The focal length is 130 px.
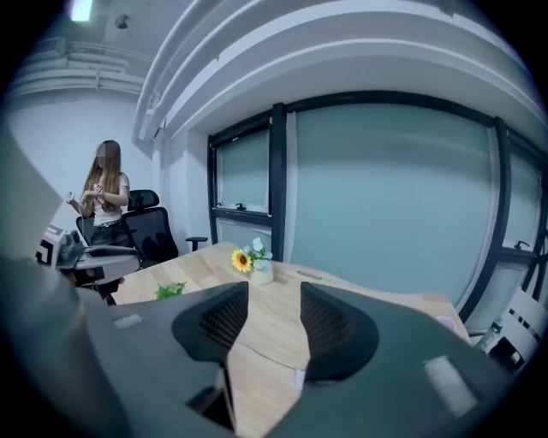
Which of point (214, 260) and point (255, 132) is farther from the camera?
point (255, 132)

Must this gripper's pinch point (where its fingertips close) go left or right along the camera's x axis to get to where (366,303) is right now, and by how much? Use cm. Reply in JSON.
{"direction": "right", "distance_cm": 6.3}

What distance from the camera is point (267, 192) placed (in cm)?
109.3

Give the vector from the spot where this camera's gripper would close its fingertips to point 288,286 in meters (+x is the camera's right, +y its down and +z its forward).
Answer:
(0.071, 0.238, 0.403)

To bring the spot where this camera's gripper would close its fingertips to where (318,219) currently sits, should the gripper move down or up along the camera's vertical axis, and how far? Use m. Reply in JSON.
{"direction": "up", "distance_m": 0.043}

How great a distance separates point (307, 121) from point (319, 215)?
2.252ft

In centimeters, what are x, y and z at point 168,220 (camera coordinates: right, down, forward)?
(-111.9, 2.5, 115.9)

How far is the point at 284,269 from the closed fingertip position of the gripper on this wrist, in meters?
0.57

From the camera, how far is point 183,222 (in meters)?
1.38

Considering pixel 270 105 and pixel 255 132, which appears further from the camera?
pixel 255 132

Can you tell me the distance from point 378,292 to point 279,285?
1.424 feet

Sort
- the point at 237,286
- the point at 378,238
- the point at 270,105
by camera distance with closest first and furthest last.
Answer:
the point at 237,286
the point at 378,238
the point at 270,105

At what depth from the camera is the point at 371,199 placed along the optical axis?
679 millimetres

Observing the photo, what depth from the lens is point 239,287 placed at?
0.09m

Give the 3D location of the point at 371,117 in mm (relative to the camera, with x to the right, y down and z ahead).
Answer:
(609, -624, 562)

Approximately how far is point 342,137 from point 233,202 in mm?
1169

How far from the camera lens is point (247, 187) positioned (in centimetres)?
122.2

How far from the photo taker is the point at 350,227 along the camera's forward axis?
77.8 cm

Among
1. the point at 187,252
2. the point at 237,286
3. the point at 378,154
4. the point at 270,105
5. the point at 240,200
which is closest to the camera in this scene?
the point at 237,286

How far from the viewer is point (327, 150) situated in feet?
2.52

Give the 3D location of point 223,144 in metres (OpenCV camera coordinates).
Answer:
(-0.538, -0.799, 1.233)

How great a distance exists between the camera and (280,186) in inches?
35.86

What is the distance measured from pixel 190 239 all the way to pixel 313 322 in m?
1.43

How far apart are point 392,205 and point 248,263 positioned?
85.8cm

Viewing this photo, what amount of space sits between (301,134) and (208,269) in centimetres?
105.7

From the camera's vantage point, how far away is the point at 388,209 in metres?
0.63

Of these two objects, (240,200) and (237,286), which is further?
(240,200)
